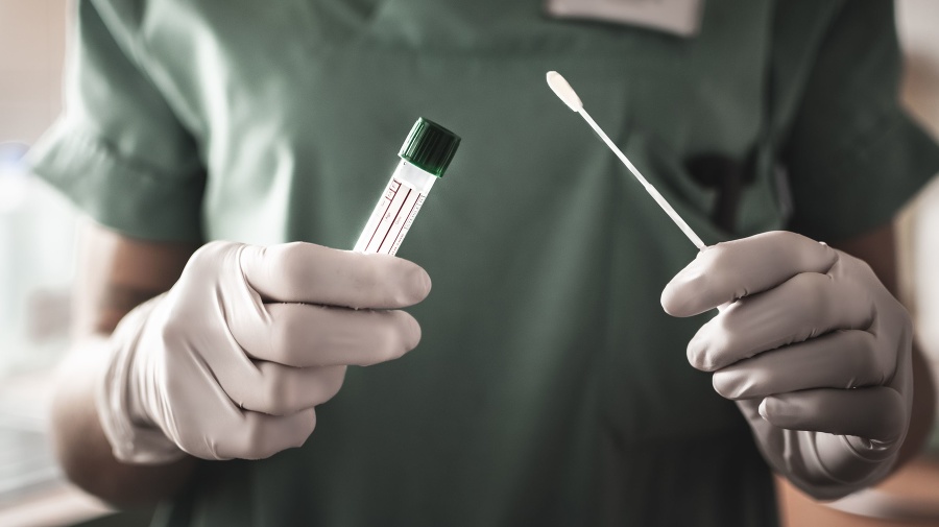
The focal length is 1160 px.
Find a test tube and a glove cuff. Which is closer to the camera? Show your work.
Test tube: pixel (408, 186), depth ≈ 46.5 cm
Glove cuff: pixel (122, 405), depth ≈ 54.0 cm
Compare the depths: 46.5 < 54.0
Closer to the camera: test tube
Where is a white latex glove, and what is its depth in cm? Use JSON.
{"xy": [250, 349], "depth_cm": 48.9}
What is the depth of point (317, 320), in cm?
47.7
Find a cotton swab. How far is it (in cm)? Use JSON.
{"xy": [579, 109], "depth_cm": 48.0}
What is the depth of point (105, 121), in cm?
61.2
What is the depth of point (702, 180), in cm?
58.8
